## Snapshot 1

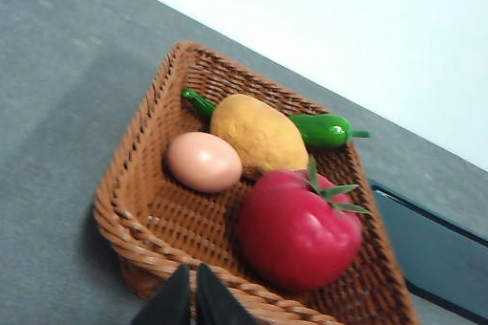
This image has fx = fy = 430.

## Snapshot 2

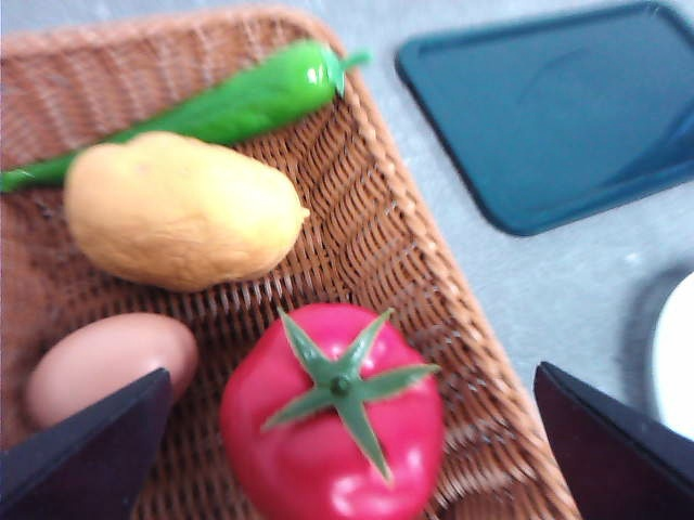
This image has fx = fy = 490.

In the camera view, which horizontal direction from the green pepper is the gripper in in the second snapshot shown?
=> right
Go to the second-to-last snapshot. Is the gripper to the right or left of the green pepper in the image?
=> left
